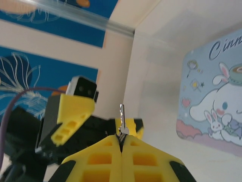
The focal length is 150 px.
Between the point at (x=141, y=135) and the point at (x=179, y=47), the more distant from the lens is the point at (x=179, y=47).
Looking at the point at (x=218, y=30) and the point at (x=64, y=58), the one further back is the point at (x=64, y=58).
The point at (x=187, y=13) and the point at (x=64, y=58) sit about 54 centimeters from each other.
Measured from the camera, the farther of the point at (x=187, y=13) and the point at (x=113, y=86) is the point at (x=113, y=86).
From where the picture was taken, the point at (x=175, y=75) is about 36 centimeters away.
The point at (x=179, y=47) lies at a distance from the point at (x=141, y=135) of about 25 centimeters.
